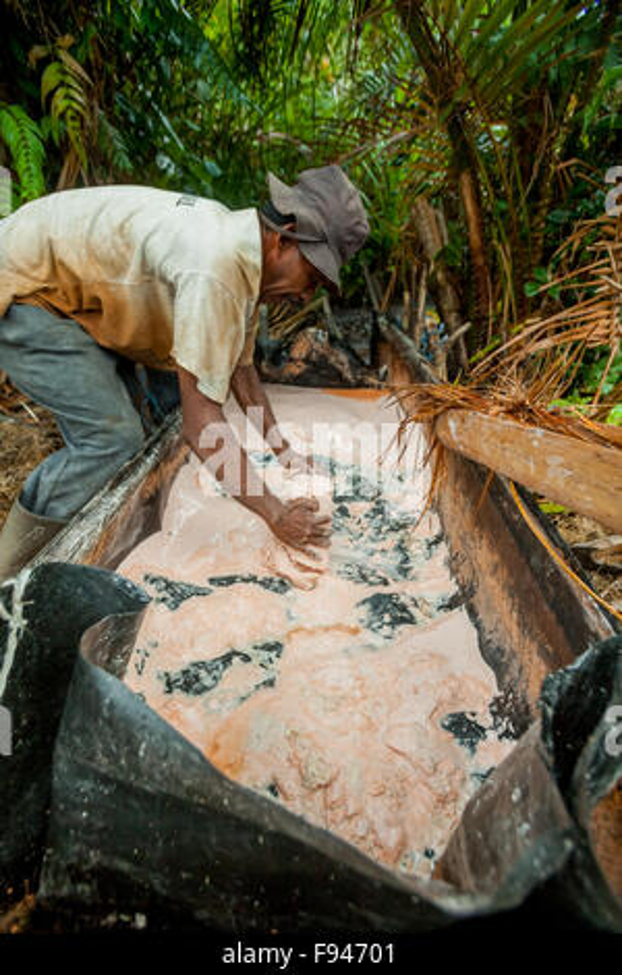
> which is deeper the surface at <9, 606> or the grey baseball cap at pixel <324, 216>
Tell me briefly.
It would be the grey baseball cap at pixel <324, 216>.
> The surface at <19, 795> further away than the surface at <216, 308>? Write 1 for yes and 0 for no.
0
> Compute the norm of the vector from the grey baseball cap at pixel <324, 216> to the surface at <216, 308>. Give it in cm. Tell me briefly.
It's about 32.6 cm.
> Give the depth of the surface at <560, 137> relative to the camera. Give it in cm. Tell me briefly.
About 171.4 cm.
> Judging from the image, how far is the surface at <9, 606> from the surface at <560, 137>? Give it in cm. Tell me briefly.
Roughly 185.8 cm in a straight line.
